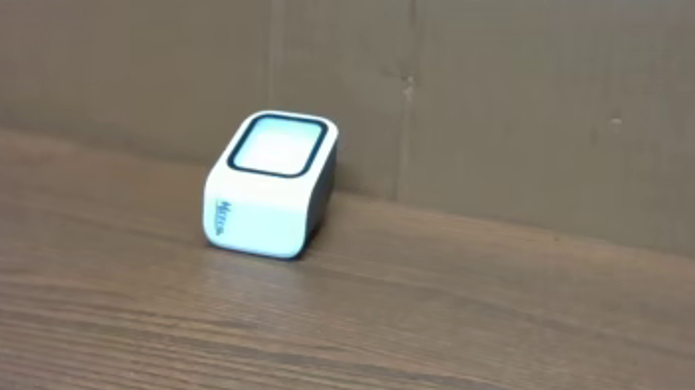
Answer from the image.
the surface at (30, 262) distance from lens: 51 cm
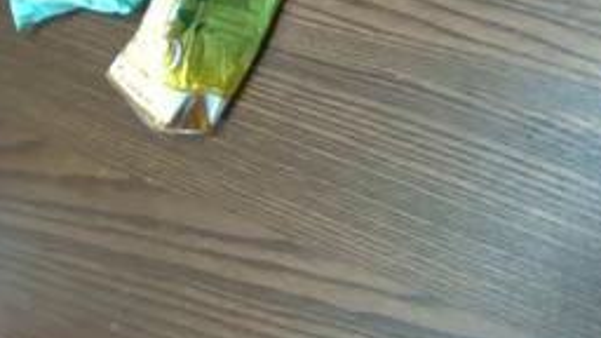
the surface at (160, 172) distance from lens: 43 cm
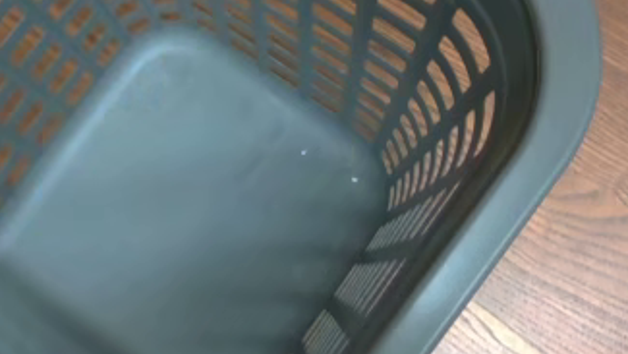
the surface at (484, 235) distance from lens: 19 cm
